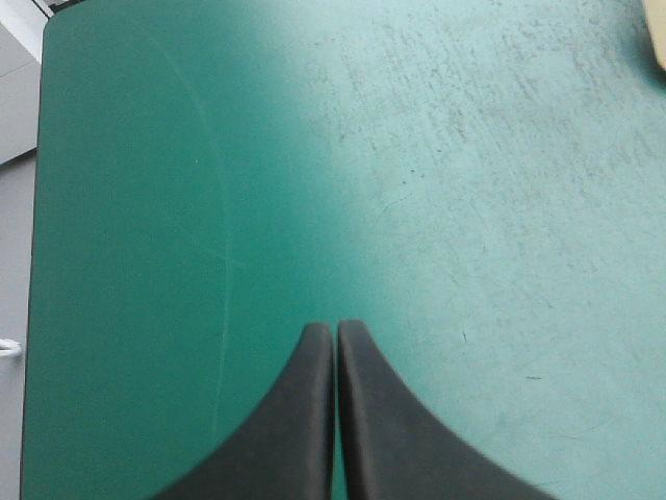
Which has the lower depth value, the box located at (661, 31) or pixel (18, 133)? -> The box located at (661, 31).
How far off is pixel (182, 410) from whoever took this picture? A rough figure will do. Spell it out. -> Three hundred ninety-seven millimetres.
Pixel (377, 29) vs pixel (507, 241), which is nearer the lens? -> Pixel (507, 241).
What's the depth to pixel (582, 88)? A rough figure will do. Spell it out. -> Four hundred forty-six millimetres.
what depth is pixel (300, 274) at
A rough figure will do. Spell it out. -> Four hundred twenty-seven millimetres.
